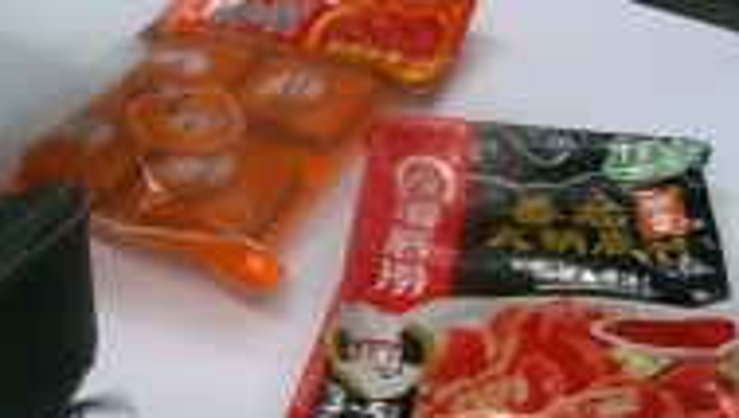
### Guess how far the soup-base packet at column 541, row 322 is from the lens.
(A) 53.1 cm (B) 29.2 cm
B

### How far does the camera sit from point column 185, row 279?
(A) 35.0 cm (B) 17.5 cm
A

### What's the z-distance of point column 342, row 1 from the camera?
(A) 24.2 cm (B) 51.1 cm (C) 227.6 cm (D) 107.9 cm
B

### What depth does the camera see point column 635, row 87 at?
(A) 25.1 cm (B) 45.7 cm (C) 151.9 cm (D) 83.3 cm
B

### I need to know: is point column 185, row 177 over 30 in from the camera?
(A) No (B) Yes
A

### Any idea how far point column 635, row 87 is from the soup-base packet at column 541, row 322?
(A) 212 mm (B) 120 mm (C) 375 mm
A

